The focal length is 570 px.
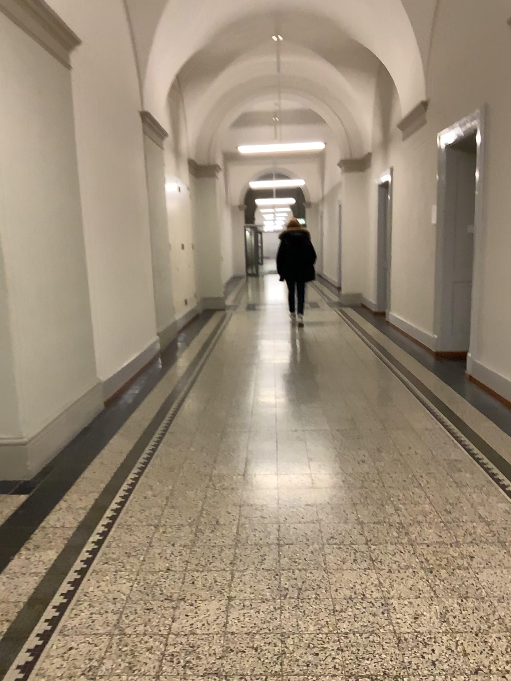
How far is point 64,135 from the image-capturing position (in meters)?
4.25

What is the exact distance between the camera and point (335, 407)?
463cm

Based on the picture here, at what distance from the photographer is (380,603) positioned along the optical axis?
7.05ft

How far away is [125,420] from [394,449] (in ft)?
6.77

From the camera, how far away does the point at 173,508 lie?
9.86 ft

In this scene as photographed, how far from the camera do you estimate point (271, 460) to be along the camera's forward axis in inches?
143

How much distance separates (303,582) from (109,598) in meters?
0.78

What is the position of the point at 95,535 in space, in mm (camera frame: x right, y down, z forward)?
(-766, 975, 2738)

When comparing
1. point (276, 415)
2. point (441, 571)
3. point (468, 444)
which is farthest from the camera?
point (276, 415)

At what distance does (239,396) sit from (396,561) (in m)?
2.68

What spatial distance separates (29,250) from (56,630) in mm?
2285

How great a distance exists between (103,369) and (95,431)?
87cm

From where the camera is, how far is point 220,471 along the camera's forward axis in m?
3.48

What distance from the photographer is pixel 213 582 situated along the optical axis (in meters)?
2.33

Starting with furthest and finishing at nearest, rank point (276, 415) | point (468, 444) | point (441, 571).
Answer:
point (276, 415), point (468, 444), point (441, 571)

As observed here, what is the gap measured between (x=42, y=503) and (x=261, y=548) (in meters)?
1.29

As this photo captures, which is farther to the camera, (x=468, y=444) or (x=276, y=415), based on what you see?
(x=276, y=415)

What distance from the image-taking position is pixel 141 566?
96.8 inches

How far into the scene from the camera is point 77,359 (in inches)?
173

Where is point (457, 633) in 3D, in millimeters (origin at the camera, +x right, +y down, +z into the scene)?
(714, 1054, 1988)

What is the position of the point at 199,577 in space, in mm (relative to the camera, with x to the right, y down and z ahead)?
(-229, 1022, 2369)

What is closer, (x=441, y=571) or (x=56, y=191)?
(x=441, y=571)
